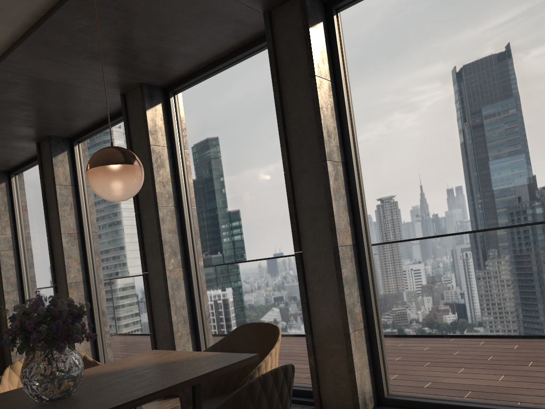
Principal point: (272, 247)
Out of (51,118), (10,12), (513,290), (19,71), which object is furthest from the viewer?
(51,118)

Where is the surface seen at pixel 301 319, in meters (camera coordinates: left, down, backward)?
(-0.24, 0.59, -3.84)

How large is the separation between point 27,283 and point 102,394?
6104 mm

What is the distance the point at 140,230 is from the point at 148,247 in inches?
7.5

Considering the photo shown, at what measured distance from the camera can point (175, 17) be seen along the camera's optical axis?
342cm

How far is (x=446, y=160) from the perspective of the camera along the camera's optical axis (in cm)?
302

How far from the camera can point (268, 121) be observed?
3926mm

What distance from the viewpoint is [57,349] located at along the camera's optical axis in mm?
1660

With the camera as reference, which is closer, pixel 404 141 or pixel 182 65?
pixel 404 141

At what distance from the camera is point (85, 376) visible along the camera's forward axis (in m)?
2.09

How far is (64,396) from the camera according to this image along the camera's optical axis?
1.71 metres

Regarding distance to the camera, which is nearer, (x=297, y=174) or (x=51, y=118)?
(x=297, y=174)

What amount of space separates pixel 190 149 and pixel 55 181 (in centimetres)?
216

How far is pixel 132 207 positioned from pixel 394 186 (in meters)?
3.10

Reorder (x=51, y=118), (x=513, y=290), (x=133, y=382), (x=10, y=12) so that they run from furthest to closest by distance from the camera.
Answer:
(x=51, y=118)
(x=10, y=12)
(x=513, y=290)
(x=133, y=382)

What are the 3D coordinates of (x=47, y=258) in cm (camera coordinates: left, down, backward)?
(315, 15, -657)

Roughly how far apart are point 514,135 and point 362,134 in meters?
1.01

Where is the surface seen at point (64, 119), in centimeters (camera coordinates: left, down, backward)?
(230, -142, -520)

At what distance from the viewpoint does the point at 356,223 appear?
342 centimetres

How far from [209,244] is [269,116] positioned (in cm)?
133

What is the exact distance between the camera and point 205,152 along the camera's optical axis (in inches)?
174

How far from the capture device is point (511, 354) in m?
2.86

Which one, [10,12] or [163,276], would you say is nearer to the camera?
[10,12]
